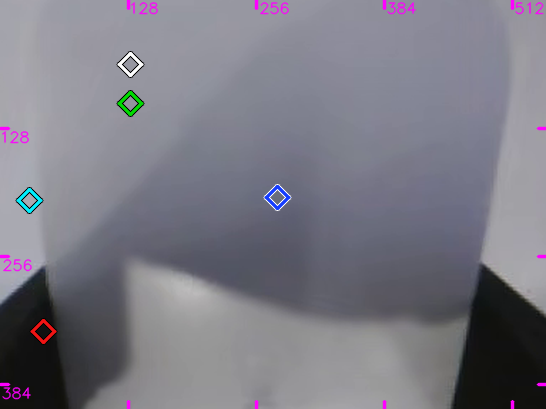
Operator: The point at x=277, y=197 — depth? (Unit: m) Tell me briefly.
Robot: Around 0.095 m.
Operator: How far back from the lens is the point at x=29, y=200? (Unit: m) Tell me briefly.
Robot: About 0.237 m from the camera.
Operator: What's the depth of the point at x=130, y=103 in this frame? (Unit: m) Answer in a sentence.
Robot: I'd estimate 0.090 m.
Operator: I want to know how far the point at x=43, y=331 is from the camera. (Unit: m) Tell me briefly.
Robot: Estimated at 0.098 m.
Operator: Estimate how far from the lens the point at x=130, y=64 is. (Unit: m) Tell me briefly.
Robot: Roughly 0.088 m.
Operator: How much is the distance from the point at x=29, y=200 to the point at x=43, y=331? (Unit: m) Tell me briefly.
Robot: ~0.149 m
